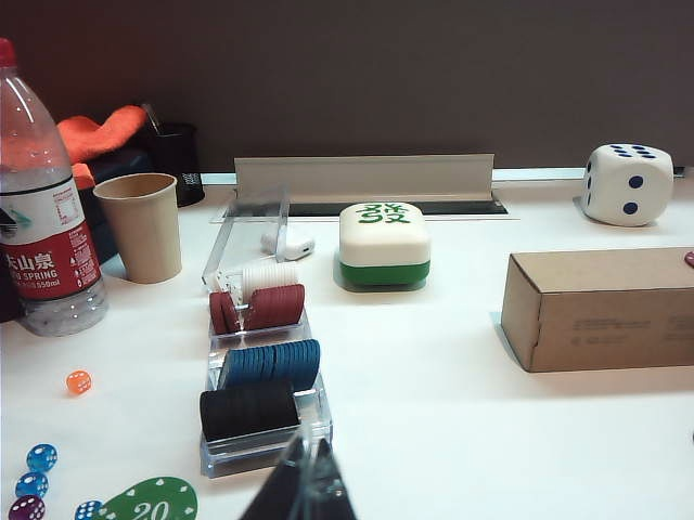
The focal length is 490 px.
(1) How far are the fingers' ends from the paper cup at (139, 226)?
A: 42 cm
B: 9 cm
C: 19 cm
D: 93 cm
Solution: A
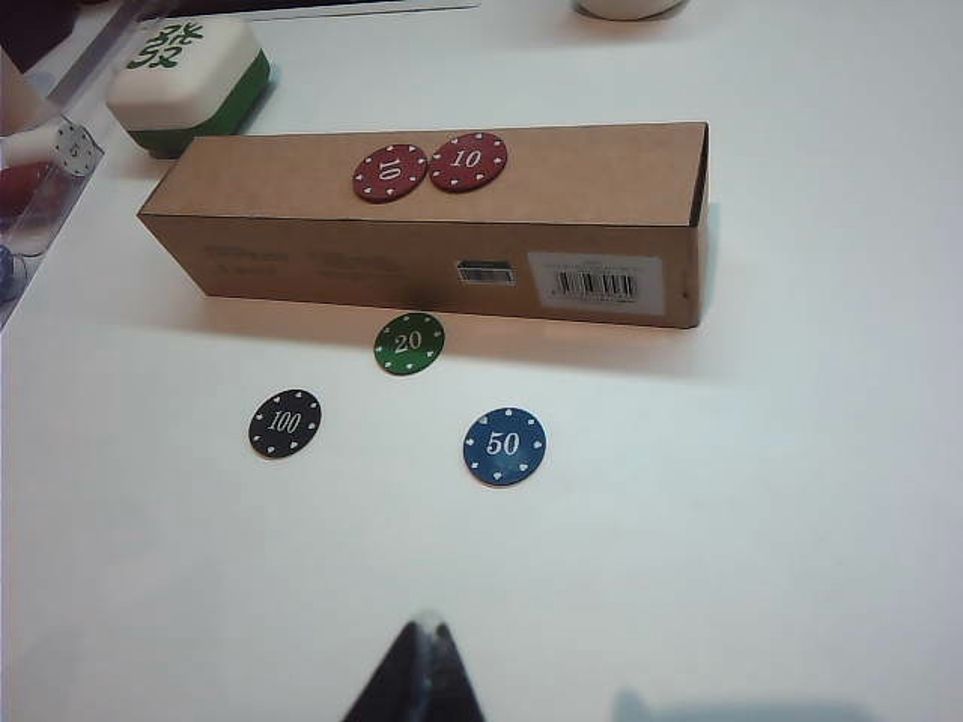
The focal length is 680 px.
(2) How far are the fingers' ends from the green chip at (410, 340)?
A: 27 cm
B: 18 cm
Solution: A
